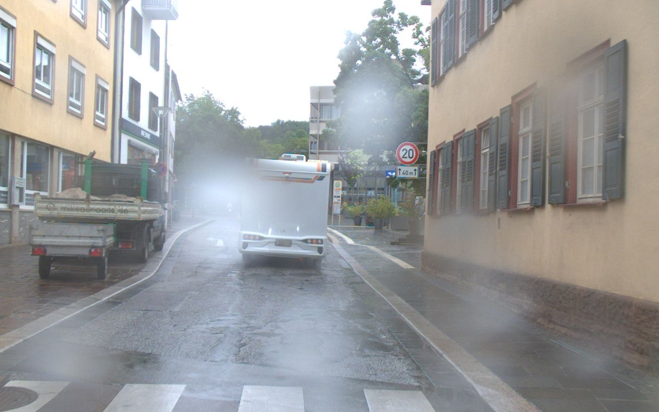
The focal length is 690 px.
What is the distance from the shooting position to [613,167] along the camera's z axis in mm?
7311

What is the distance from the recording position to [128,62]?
102 ft

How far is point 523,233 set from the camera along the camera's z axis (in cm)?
1014

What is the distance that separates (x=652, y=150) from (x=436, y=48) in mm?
11275

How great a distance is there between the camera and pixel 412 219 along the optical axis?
100ft

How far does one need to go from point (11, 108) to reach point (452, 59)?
498 inches

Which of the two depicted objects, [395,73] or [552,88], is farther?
[395,73]

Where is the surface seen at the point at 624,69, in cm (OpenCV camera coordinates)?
(296, -130, 696)

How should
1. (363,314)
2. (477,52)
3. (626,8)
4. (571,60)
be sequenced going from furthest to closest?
(477,52)
(363,314)
(571,60)
(626,8)

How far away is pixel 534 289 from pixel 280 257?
8595mm

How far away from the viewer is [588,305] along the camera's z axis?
777 centimetres

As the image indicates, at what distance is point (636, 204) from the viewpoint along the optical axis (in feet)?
22.5

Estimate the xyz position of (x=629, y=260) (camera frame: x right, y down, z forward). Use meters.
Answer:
(2.99, 0.51, 6.95)

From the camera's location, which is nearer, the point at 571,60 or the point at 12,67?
the point at 571,60

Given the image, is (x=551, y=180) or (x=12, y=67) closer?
(x=551, y=180)

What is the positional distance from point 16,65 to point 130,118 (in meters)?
11.8

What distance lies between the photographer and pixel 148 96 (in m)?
34.7

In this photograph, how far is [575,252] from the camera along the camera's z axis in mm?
8274

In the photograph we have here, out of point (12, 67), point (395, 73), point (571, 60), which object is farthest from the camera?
point (395, 73)

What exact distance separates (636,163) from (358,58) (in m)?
18.7

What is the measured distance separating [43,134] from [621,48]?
19.1 metres

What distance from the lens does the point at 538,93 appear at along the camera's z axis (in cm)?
950

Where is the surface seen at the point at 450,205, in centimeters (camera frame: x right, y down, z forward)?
(262, -1, 1502)
